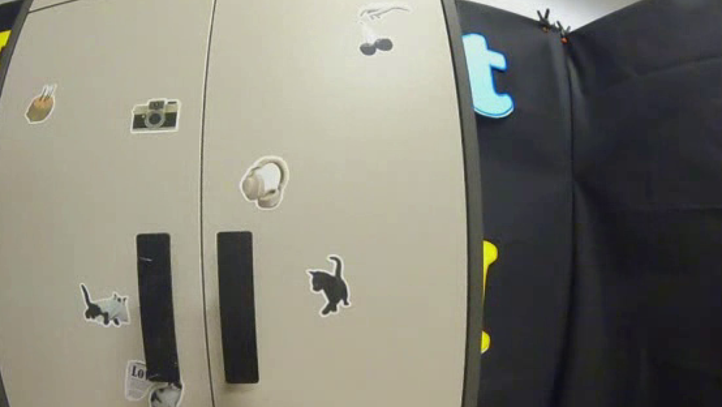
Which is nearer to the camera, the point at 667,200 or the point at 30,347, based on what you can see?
the point at 30,347

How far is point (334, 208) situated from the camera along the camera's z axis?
403mm

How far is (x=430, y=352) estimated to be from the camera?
397 millimetres

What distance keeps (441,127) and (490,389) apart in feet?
2.839

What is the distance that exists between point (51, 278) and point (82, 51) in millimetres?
310

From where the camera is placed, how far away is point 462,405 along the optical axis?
393 mm

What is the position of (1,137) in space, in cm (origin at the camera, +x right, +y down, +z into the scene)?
(-42.4, -11.4, 36.0)

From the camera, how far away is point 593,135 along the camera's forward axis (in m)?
0.957

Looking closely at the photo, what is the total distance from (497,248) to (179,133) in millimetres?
825

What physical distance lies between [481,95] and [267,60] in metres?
0.766

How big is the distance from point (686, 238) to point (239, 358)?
34.93 inches

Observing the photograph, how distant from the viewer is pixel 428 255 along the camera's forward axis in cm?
40.9

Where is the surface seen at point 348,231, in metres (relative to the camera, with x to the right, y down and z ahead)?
(-0.012, 0.030, 0.401)

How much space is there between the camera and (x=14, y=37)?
14.49 inches

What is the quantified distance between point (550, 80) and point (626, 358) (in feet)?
2.830

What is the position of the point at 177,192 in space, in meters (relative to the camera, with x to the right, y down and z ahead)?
(-0.181, -0.017, 0.388)

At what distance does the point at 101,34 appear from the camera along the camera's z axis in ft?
1.314

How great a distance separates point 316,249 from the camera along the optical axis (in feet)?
1.295

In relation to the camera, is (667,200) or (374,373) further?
(667,200)

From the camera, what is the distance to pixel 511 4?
3.795 feet
